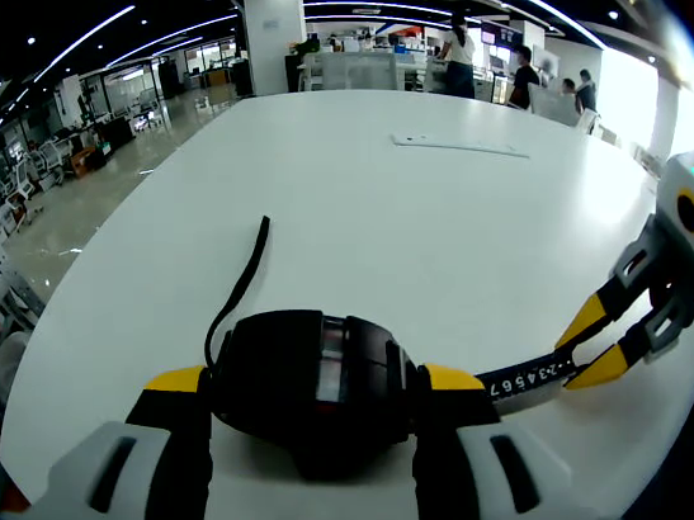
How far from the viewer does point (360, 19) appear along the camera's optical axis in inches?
172.24

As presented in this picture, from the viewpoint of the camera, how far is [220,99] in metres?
4.138

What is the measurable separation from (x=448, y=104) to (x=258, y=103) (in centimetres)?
62.7

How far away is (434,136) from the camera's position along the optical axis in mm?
471

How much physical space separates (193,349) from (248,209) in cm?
17.3

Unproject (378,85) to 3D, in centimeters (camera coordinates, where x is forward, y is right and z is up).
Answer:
(134.7, 20.6, 102.8)

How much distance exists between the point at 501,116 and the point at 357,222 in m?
0.820

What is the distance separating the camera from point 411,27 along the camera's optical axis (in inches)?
170.66

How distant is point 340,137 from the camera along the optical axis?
45.0cm

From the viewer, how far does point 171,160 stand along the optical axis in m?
0.425

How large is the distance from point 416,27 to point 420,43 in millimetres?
739

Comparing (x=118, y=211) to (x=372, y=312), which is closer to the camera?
(x=372, y=312)

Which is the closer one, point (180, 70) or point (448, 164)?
point (448, 164)

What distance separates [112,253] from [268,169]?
24.7 centimetres

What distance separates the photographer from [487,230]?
0.264 metres

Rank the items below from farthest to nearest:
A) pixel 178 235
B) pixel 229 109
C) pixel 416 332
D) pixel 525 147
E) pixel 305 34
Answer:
pixel 305 34
pixel 229 109
pixel 525 147
pixel 178 235
pixel 416 332

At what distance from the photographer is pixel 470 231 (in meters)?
0.261

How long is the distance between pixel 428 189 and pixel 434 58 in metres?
3.198

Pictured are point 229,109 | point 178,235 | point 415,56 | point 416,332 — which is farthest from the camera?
point 415,56

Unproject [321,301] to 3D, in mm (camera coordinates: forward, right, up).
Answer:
(201, -19, -31)

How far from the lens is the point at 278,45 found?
3775 mm

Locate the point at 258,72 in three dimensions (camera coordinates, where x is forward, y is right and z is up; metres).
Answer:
(4.079, -1.666, 3.622)

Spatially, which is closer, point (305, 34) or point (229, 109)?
point (229, 109)
